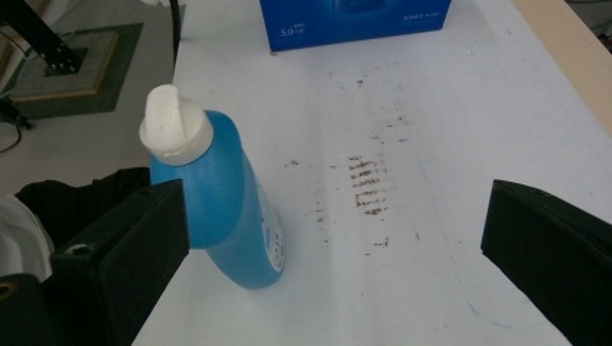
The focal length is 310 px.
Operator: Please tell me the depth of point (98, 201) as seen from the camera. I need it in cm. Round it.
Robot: 48 centimetres or so.
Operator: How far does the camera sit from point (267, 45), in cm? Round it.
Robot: About 46 centimetres.
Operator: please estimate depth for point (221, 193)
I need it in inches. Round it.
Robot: Approximately 7 inches.
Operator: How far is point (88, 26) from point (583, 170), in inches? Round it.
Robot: 84 inches
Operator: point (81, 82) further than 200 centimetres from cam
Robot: No
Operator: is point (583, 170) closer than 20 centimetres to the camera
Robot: No
